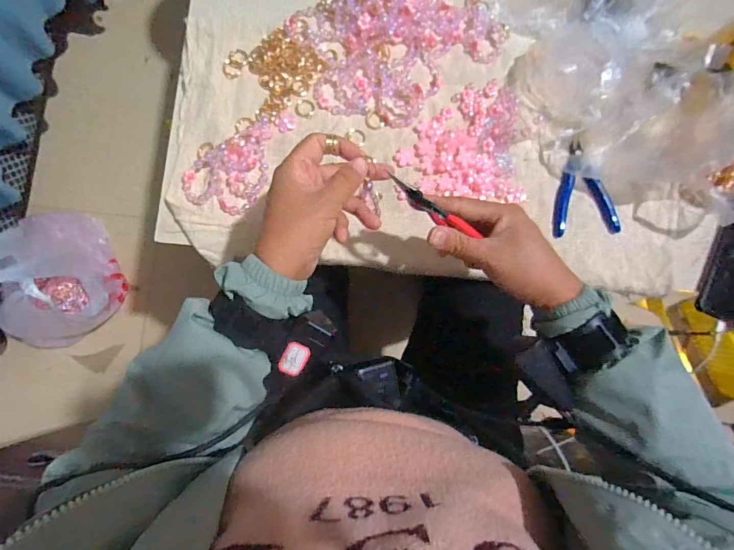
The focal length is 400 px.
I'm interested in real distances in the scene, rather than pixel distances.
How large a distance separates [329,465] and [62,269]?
787mm

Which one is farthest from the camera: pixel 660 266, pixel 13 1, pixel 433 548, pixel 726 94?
pixel 13 1

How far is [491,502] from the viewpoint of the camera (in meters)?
0.26

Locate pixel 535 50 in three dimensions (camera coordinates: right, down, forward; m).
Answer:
(0.206, -0.275, 0.487)

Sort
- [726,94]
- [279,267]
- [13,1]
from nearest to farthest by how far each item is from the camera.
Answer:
[279,267], [726,94], [13,1]

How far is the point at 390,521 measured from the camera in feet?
0.73

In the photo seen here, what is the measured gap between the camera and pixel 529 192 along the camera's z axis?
1.590ft

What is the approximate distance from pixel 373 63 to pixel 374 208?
210mm

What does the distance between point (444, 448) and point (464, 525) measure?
8.2 centimetres

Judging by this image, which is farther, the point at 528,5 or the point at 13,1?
the point at 13,1

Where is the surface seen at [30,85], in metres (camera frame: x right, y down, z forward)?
(-0.698, -0.393, 0.825)

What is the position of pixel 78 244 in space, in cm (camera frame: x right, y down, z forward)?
(-65.0, -6.8, 89.6)

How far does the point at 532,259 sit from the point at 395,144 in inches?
9.04

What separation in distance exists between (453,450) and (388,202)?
0.28m

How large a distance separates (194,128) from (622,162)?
0.51 meters

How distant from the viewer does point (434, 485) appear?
0.849ft

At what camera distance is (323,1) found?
0.49 metres

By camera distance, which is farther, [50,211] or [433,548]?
[50,211]

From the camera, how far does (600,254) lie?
1.591ft

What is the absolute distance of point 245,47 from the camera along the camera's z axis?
48.0 cm

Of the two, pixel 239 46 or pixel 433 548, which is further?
pixel 239 46

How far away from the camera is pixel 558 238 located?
1.600 feet

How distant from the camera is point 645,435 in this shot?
1.024ft
